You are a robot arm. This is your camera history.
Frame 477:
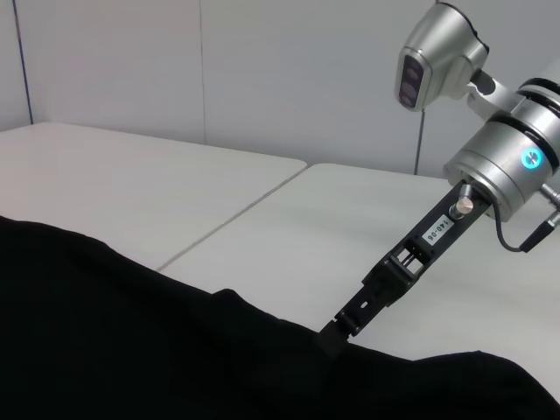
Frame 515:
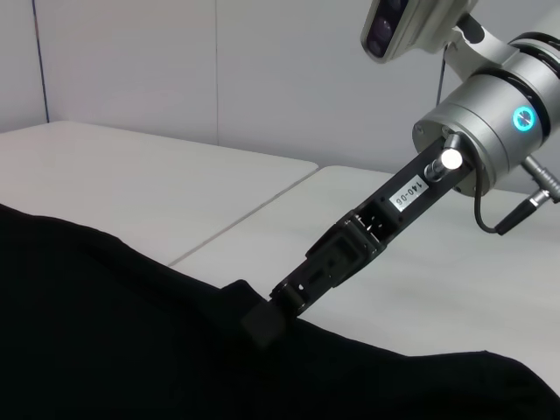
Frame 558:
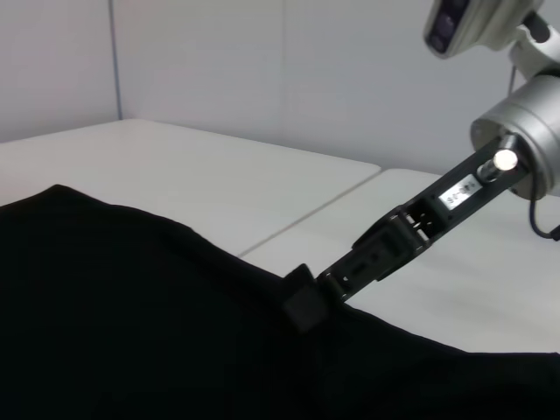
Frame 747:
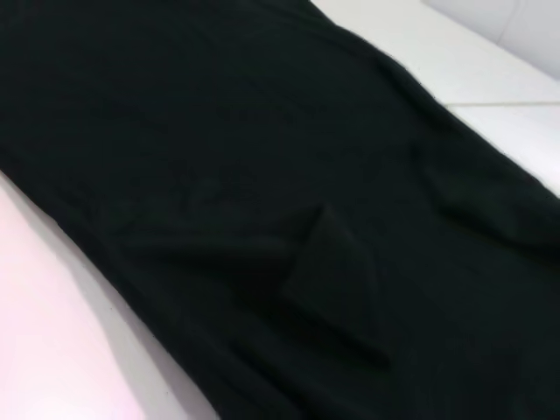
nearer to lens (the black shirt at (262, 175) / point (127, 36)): The black shirt at (262, 175).
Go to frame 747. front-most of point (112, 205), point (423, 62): Point (112, 205).
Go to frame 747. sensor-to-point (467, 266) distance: 39.0 centimetres.
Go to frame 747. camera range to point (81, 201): 31.6 centimetres.
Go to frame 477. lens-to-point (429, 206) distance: 70.9 centimetres.
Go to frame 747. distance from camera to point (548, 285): 40.1 centimetres.
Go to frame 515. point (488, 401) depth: 34.7 centimetres.
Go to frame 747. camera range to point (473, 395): 29.4 centimetres.
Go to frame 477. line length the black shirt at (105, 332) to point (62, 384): 6.1 centimetres.
